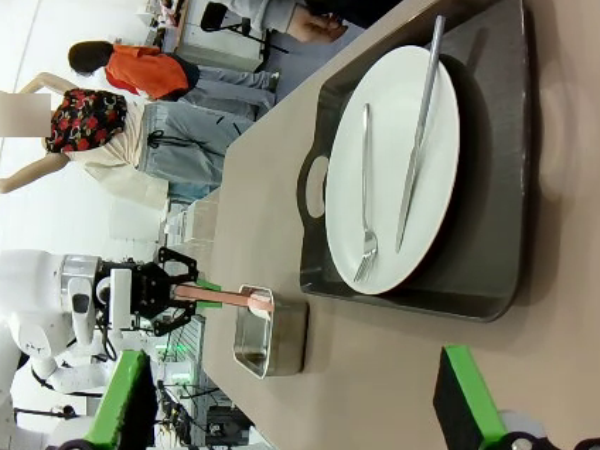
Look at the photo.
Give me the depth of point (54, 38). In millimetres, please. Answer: 4548 millimetres
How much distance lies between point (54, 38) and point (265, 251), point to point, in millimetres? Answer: 4766 millimetres
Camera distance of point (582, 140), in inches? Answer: 12.2 inches
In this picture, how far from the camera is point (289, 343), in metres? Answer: 0.675 metres
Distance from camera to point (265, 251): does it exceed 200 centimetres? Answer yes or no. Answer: no
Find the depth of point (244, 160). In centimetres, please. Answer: 116.1 centimetres
